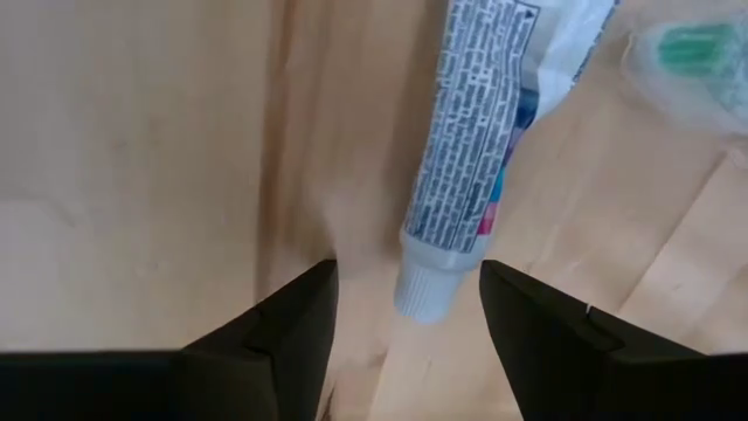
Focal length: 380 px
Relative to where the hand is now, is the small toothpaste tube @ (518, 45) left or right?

The answer is right.

